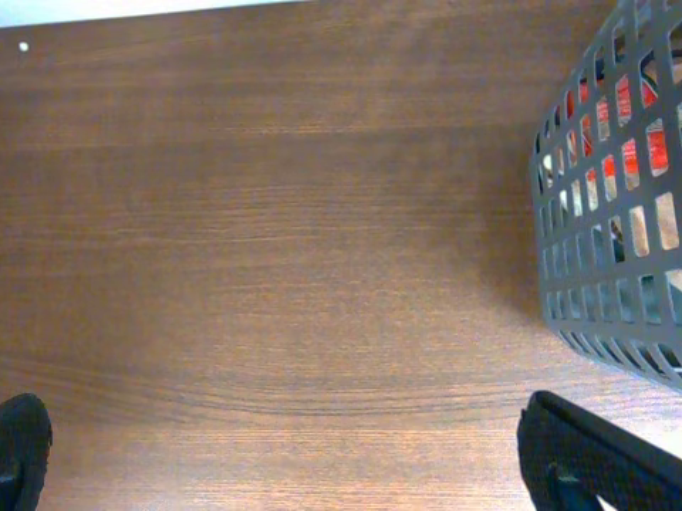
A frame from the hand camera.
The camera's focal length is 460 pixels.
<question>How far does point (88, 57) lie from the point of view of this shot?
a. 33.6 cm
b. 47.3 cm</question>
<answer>b</answer>
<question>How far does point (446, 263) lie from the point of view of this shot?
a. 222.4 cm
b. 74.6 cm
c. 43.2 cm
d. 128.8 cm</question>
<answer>c</answer>
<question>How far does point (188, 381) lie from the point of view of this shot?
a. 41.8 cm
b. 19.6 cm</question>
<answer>a</answer>
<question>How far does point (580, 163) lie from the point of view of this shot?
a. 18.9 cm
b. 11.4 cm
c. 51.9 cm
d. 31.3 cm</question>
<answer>d</answer>
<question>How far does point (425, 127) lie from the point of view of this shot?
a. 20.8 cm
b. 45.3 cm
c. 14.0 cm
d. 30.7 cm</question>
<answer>b</answer>
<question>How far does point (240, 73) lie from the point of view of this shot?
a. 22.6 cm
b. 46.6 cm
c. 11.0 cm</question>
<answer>b</answer>
